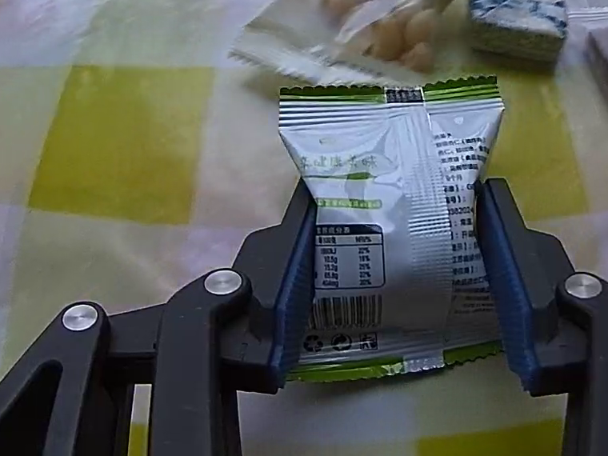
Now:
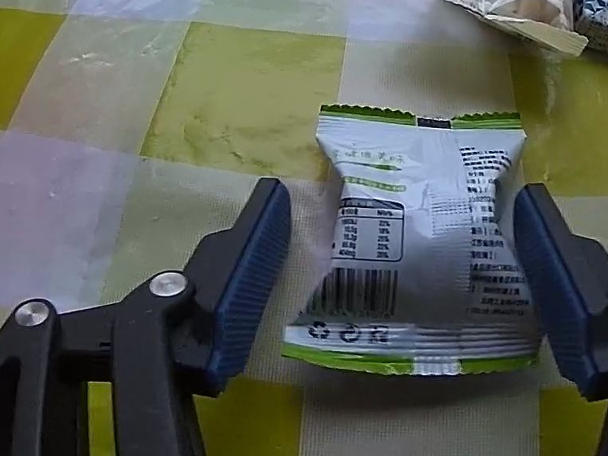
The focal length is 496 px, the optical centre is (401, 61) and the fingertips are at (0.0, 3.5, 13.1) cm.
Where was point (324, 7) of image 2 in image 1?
[195, 35]
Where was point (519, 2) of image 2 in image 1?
[396, 9]
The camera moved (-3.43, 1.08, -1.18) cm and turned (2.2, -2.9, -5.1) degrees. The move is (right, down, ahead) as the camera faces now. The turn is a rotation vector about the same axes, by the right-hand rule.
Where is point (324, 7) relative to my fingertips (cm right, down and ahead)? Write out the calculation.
In image 1: (195, 35)
Lens distortion: too large to triangulate
Estimated depth ≈ 17.8 cm
Right of the camera = (x − centre x) × depth / focal length = (324 − 401) × 17.8 / 496 = -2.8 cm
Down from the camera = (y − centre y) × depth / focal length = (7 − 61) × 17.8 / 496 = -1.9 cm
From the fingertips = (right, down, depth) − fingertips = (-2.8, -1.9, 17.8) − (0.0, 3.5, 13.1) = (-2.8, -5.4, 4.7) cm
Would the fingertips close on that exact spot? no
